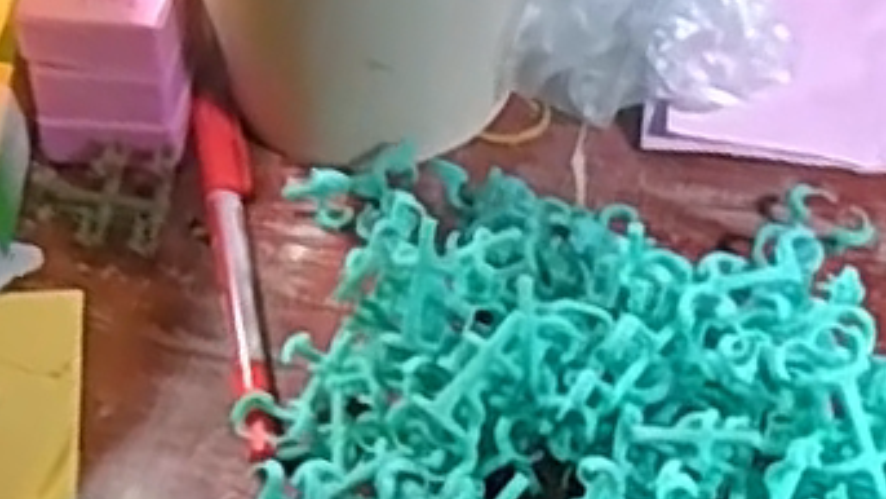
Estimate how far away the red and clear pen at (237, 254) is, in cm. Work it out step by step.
Opposite edges: (212, 94), (268, 457)
Actual span parallel to the image plane ≈ 10.6 cm
Span in pixels = √((268 − 212)² + (457 − 94)²) = 367 px
Focal length ≈ 1440 px
Distance from the camera = focal length × actual span / span in pixels = 1440 × 10.6 / 367 = 41.6 cm
